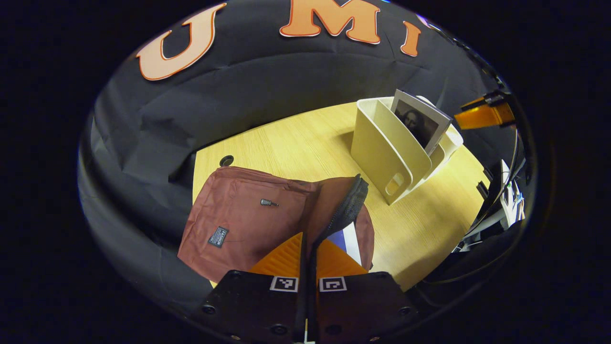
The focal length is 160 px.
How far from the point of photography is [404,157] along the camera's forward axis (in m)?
0.334

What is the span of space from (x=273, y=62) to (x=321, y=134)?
0.324 meters

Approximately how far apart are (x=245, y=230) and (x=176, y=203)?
0.398 meters

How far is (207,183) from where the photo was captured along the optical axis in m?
0.300

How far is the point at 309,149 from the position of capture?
19.00 inches

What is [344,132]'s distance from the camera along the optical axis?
519 mm

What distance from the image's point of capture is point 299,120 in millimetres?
578

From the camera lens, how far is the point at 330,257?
3.84 inches

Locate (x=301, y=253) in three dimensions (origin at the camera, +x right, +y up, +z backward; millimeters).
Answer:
(-2, -69, -103)

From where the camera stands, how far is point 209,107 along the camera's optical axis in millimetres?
383

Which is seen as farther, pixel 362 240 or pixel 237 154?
pixel 237 154

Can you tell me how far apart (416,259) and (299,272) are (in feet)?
1.232

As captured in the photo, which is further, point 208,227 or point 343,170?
point 343,170

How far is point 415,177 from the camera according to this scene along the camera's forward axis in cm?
31.9

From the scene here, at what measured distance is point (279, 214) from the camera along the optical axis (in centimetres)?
29.3

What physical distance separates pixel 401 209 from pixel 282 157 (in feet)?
1.270

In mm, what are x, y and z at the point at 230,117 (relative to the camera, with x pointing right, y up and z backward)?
(-260, 231, -460)

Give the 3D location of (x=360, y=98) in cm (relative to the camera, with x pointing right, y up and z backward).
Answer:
(27.0, 41.6, -61.5)

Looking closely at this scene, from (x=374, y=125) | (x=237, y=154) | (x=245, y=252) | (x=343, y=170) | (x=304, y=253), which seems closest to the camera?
(x=304, y=253)

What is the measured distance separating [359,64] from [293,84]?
28.4cm

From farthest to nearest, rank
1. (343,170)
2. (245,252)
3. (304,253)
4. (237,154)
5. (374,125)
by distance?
(237,154)
(343,170)
(374,125)
(245,252)
(304,253)

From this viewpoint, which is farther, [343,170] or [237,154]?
[237,154]

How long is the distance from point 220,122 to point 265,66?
27.2 cm
